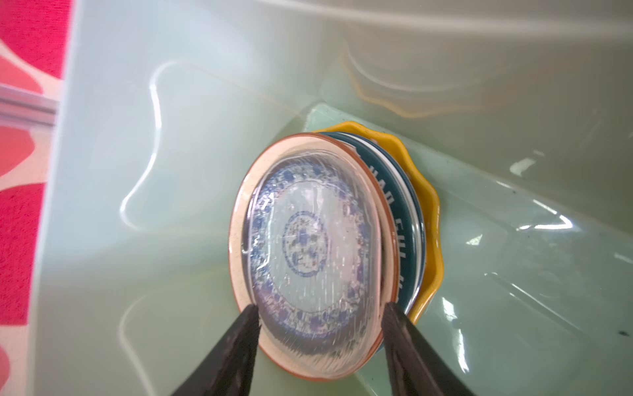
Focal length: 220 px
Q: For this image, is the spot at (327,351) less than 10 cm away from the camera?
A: No.
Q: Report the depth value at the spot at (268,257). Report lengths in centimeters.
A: About 22 cm.
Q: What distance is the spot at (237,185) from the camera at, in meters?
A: About 0.24 m.
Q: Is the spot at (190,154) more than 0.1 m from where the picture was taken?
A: Yes.
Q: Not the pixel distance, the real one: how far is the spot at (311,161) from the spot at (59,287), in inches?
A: About 8 in.
